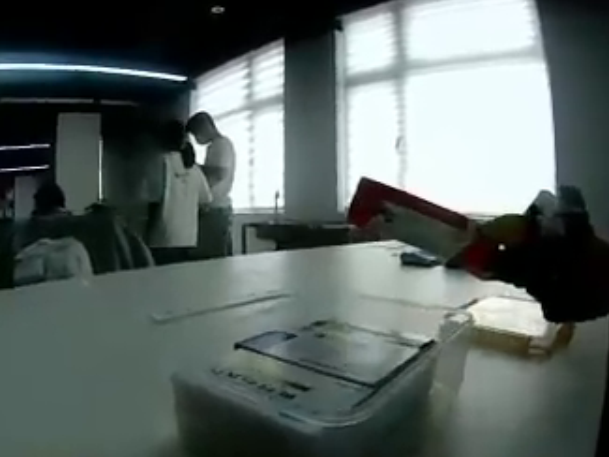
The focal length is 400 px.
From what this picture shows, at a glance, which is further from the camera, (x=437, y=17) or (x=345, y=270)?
(x=437, y=17)

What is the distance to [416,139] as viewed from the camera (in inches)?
116.12

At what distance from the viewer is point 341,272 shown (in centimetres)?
103.6

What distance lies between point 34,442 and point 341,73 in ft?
11.879

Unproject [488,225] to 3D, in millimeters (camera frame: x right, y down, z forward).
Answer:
(163, -7, 329)

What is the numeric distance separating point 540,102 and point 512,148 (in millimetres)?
396

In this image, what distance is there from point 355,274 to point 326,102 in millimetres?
2816

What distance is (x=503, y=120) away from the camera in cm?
243.0

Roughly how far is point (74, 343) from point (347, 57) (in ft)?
11.383

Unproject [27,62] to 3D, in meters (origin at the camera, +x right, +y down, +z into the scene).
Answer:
(-3.019, -1.979, 3.338)

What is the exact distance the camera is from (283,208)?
4008mm

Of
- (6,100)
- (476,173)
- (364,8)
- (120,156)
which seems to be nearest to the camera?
(476,173)

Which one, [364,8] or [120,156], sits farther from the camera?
[120,156]

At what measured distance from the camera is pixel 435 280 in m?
0.911

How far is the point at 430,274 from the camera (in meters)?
1.005

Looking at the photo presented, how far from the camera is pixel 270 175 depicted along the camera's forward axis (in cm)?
418.7

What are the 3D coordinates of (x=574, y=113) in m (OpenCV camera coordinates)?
(1.686, -0.804, 2.026)

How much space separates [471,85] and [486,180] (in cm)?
71.6

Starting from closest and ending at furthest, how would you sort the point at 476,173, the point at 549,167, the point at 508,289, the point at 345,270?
1. the point at 508,289
2. the point at 345,270
3. the point at 549,167
4. the point at 476,173

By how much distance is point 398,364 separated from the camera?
248 mm

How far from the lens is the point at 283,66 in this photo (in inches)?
154.41

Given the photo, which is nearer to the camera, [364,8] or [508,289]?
[508,289]

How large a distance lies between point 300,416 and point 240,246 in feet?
13.859
